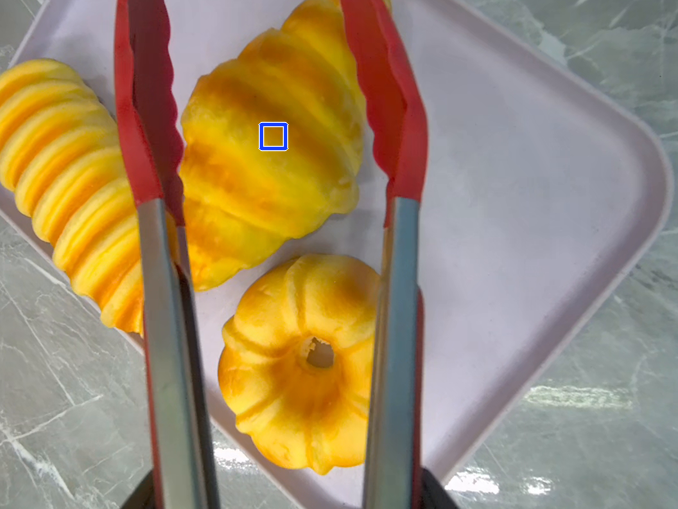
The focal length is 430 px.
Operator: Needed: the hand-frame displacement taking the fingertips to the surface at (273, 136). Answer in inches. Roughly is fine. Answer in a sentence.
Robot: The hand-frame displacement from the fingertips to the surface at (273, 136) is 0 in left, 2 in up and 4 in forward.
